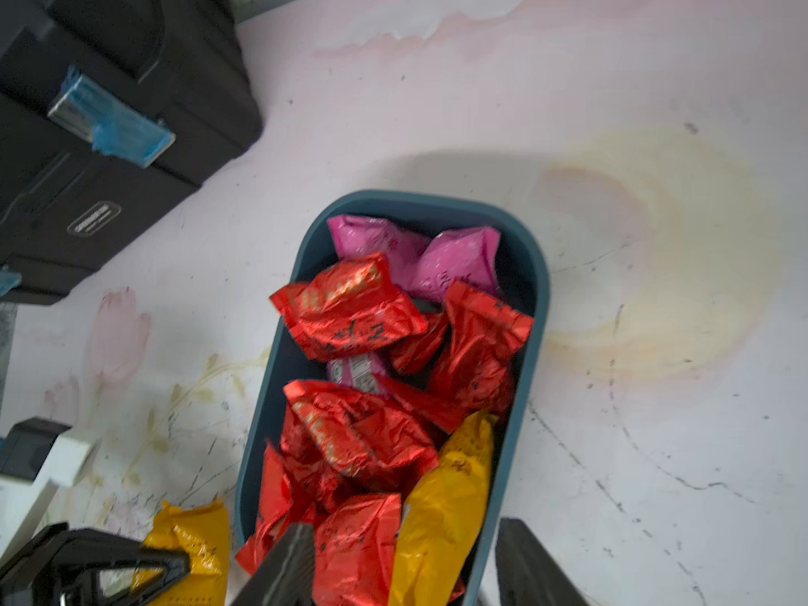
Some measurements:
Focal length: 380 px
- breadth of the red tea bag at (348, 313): 5.4 cm
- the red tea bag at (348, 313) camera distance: 23.3 cm
